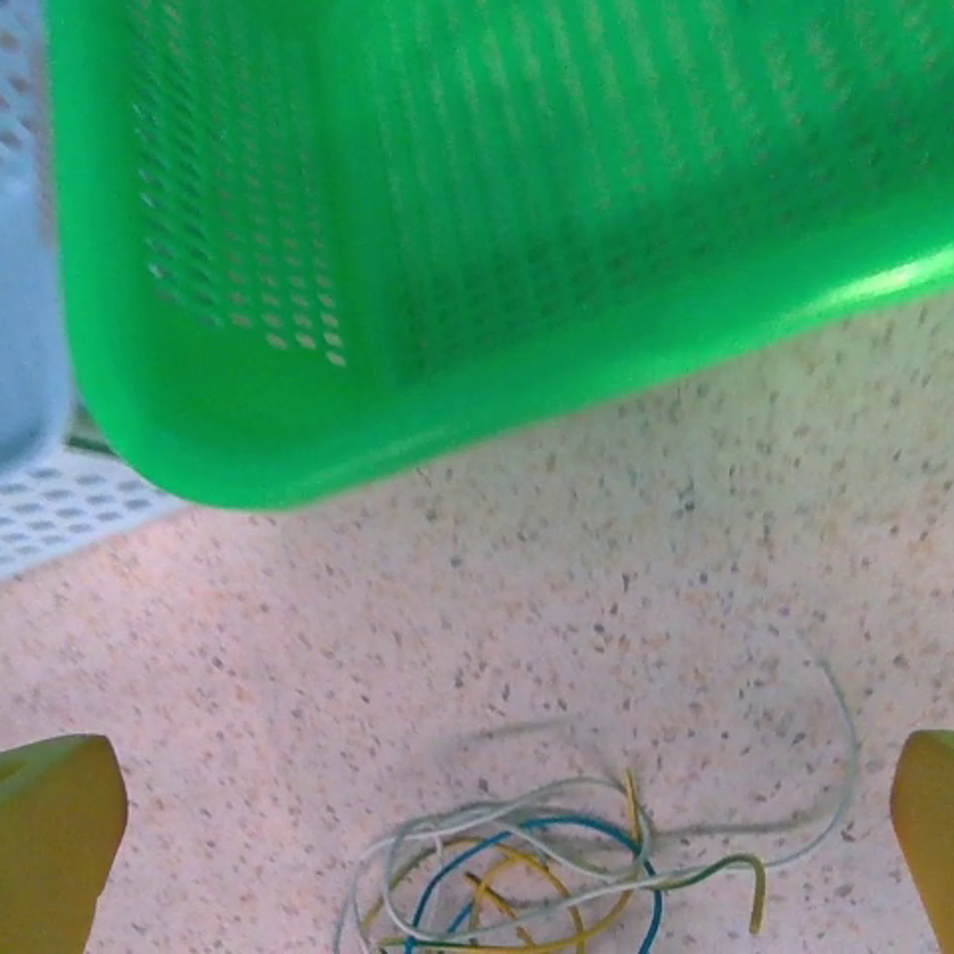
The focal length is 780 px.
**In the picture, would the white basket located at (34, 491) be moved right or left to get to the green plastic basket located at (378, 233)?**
Right.

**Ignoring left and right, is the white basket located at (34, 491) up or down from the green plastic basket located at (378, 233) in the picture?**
Down.

